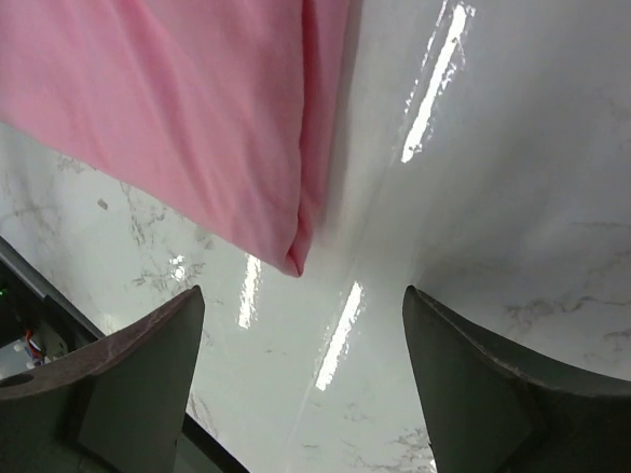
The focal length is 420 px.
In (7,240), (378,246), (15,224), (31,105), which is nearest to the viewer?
(378,246)

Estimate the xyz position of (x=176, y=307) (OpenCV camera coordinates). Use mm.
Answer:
(-41, 21, 122)

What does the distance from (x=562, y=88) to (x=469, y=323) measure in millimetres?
63

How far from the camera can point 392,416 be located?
18.4 centimetres

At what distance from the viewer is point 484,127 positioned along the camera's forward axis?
0.118 meters

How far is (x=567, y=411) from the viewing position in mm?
57

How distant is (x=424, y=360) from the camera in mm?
126

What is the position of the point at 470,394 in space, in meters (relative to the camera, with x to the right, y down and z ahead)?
(0.033, 0.034, 0.090)

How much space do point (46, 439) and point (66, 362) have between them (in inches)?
1.13

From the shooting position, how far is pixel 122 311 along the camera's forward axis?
1.007 ft

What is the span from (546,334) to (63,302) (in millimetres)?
402

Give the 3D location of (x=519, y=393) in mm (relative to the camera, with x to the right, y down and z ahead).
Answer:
(34, 26, 70)

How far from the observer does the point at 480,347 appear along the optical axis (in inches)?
3.61

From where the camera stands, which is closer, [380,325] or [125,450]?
[125,450]

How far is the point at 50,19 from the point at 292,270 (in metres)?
0.174

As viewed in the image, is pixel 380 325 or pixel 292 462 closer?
pixel 380 325

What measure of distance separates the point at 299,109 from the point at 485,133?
0.187ft

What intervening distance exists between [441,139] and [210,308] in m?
0.161

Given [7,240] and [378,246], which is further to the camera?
[7,240]

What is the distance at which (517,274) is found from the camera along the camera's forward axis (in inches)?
5.06

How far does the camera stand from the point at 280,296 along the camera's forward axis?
0.643 ft

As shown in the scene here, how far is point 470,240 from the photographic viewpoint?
0.436 feet

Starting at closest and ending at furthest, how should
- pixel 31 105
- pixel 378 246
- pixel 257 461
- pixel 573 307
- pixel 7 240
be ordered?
pixel 573 307 → pixel 378 246 → pixel 31 105 → pixel 257 461 → pixel 7 240
